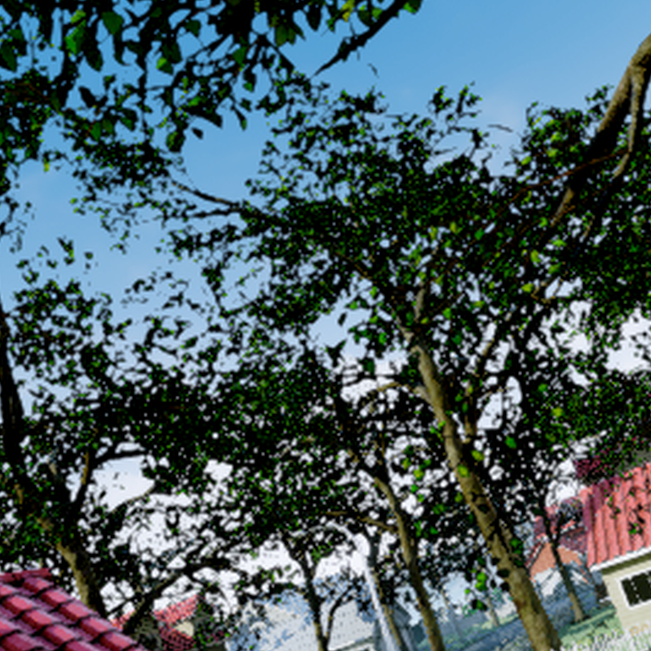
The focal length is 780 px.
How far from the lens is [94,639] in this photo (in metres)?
10.4

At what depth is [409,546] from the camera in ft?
134

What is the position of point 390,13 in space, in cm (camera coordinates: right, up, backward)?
(36, 156, -399)

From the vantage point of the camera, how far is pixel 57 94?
351 cm

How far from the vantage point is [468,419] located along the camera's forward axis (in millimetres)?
34166

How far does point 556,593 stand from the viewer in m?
75.0

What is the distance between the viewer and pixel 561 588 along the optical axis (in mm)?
74881

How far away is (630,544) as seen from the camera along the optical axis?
31.8m

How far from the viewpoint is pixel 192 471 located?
15270mm

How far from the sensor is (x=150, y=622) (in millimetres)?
49533
